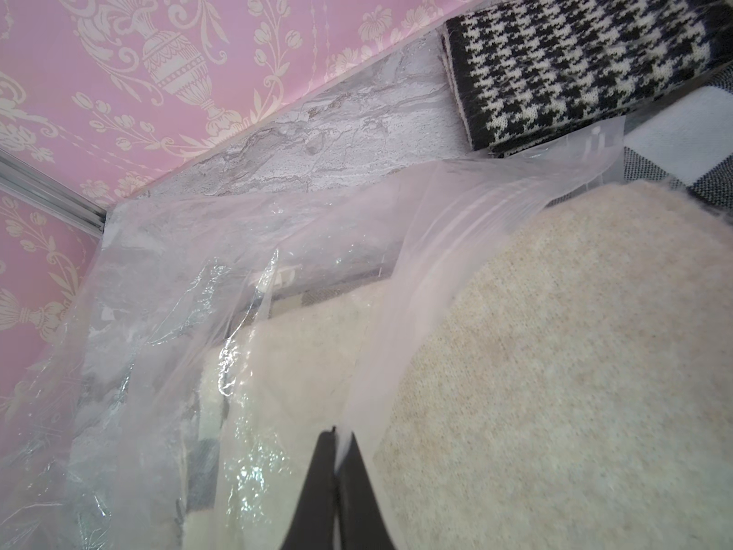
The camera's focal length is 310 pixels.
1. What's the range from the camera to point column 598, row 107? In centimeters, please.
approx. 30.0cm
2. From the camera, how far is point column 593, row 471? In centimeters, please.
approx. 16.0cm
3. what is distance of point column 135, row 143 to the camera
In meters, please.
approx. 0.476m
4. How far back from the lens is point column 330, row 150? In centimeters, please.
approx. 41.8cm
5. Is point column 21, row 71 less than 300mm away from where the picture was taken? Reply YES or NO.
NO
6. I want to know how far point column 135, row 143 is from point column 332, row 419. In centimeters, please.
approx. 54.2cm
